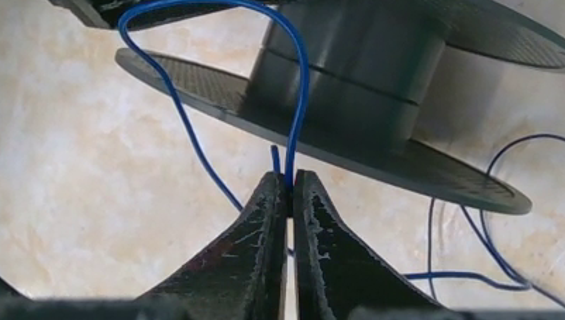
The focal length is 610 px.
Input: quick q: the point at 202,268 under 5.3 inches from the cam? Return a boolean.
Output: True
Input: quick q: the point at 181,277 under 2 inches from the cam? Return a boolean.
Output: False
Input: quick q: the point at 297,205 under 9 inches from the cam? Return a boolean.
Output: True
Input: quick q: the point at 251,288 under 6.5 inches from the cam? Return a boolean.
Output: True
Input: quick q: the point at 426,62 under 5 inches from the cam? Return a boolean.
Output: False
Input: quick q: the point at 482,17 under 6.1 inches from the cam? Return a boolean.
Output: False
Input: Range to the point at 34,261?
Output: 20.1 inches
